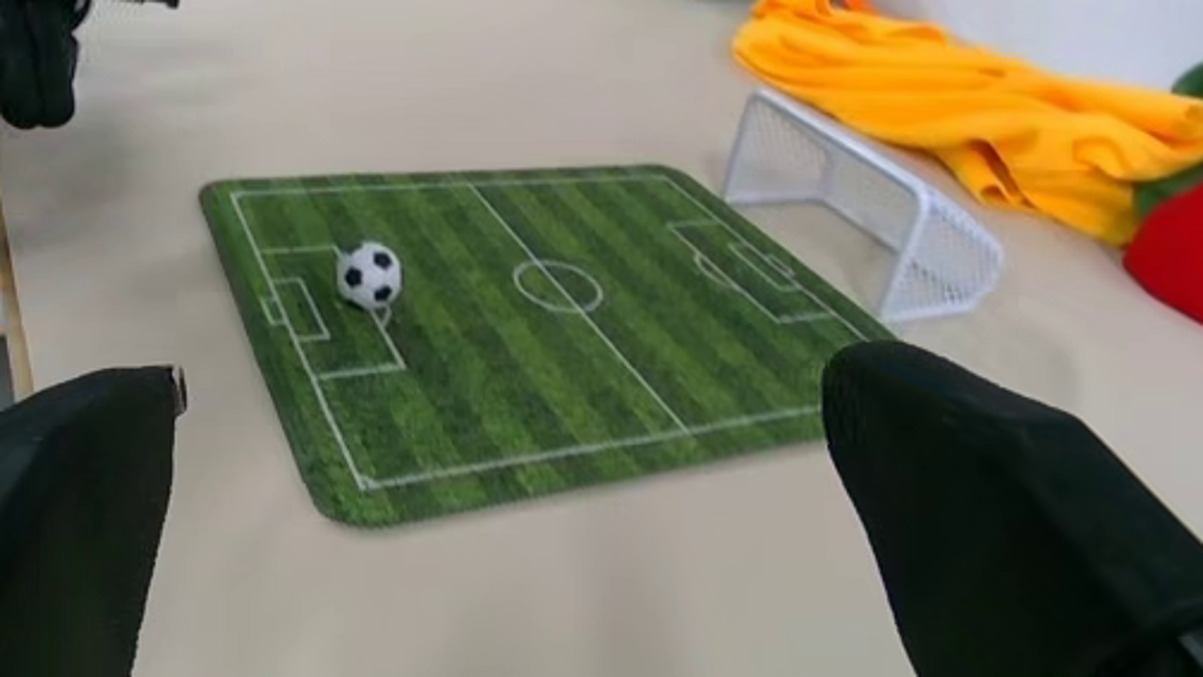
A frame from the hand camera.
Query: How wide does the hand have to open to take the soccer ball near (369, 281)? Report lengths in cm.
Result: roughly 2.2 centimeters
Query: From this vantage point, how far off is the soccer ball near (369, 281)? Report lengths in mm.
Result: roughly 326 millimeters
